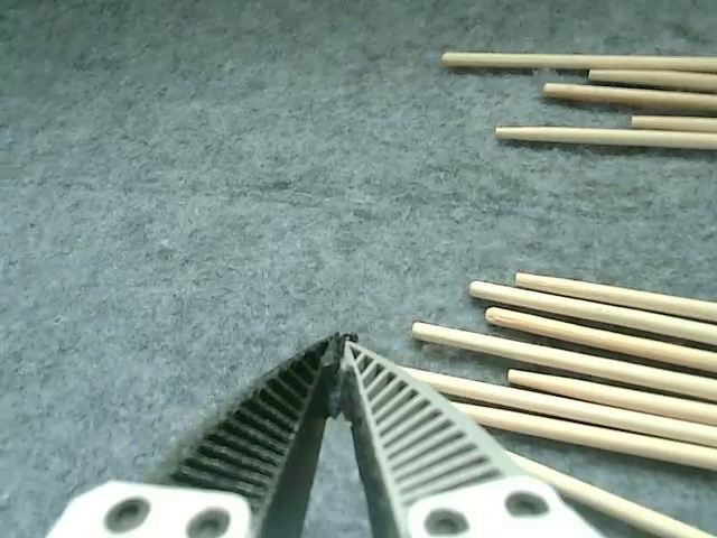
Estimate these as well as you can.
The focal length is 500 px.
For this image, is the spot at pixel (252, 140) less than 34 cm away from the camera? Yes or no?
yes
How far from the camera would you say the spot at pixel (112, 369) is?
20.3 cm
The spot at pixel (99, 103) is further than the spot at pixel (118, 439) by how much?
10.0 cm
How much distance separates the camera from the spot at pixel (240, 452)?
8.6 cm
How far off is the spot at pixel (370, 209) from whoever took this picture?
20.9 cm
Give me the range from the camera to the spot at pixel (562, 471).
15.0 cm
